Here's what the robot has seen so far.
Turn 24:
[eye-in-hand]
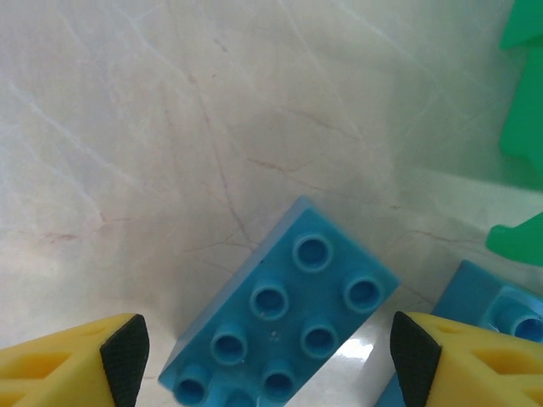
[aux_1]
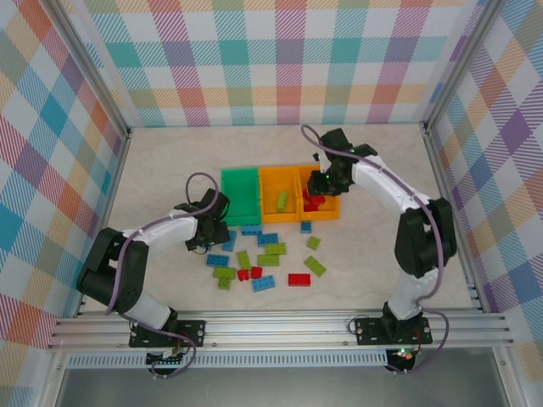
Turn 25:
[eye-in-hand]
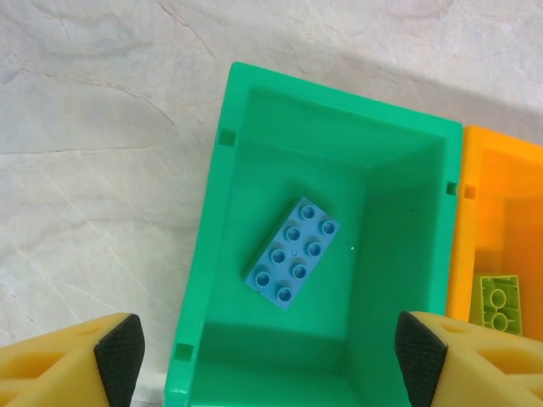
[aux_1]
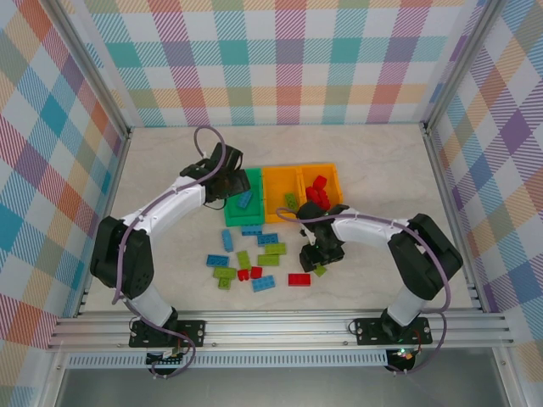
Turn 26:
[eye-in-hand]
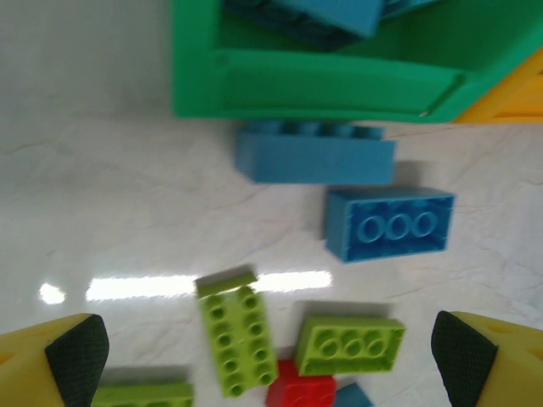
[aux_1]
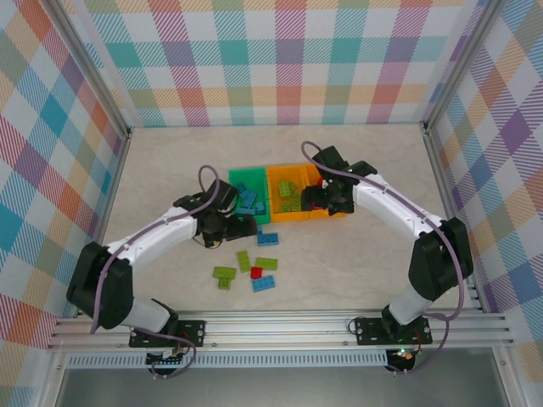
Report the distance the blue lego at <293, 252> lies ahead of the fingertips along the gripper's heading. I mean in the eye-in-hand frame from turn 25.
99 mm.
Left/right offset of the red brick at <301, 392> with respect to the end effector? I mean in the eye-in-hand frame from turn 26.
18 mm to the right.
